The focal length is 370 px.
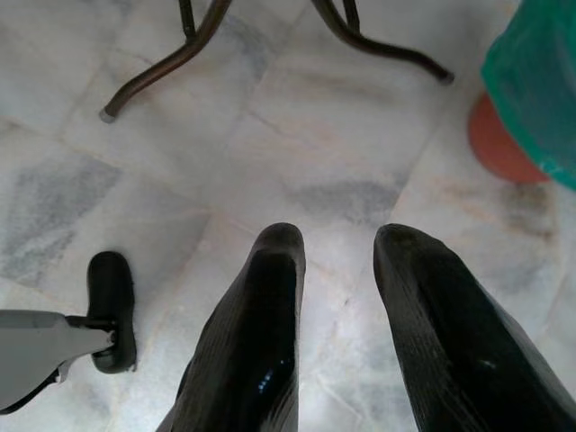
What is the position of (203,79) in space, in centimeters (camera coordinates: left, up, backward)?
(16.0, 24.5, -66.7)

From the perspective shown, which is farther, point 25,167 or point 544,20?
point 25,167

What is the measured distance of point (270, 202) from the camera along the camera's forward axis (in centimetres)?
65.0

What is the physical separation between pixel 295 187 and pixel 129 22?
17.59 inches

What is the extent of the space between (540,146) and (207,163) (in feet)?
1.677

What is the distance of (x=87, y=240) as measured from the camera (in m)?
0.632

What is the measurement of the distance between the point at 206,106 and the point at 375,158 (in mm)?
329

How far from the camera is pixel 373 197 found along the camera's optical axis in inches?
25.97

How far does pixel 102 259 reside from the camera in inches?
23.62

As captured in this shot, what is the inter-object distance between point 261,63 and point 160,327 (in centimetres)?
51.1

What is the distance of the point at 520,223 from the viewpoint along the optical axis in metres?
0.668

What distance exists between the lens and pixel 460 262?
0.071m

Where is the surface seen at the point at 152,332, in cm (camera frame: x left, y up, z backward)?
(23.7, -21.1, -61.4)

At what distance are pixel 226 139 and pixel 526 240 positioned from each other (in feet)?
1.938

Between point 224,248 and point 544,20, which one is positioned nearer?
point 544,20

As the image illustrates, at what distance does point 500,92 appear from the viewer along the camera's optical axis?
1.591 feet

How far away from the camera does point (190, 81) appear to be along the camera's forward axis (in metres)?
0.666

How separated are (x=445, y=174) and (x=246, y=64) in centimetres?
42.8

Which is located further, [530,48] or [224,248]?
[224,248]

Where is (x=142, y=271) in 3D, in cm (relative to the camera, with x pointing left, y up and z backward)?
(25.9, -10.7, -62.7)

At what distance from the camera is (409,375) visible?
7.7 centimetres
